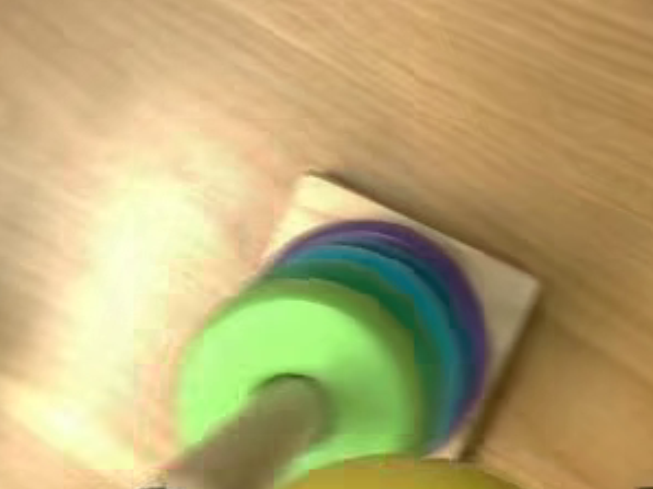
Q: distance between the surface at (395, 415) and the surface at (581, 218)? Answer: 13.1 cm
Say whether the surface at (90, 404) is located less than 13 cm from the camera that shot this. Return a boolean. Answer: false
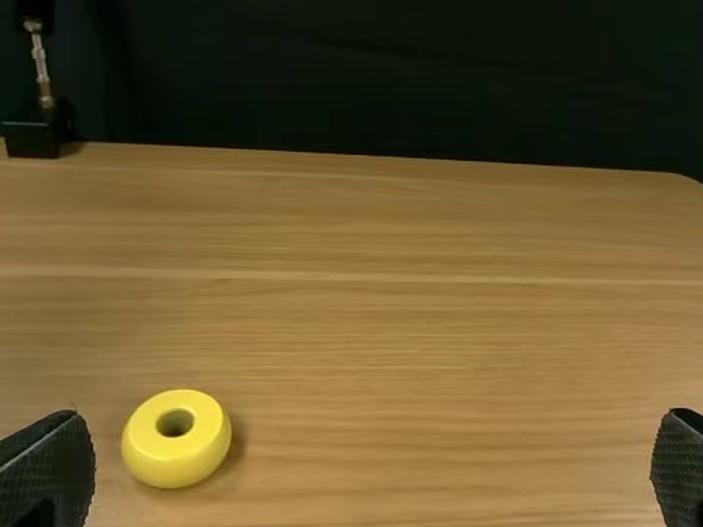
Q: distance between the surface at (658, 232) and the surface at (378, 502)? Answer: 39.9 cm
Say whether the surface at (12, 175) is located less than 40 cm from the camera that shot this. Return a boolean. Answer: false
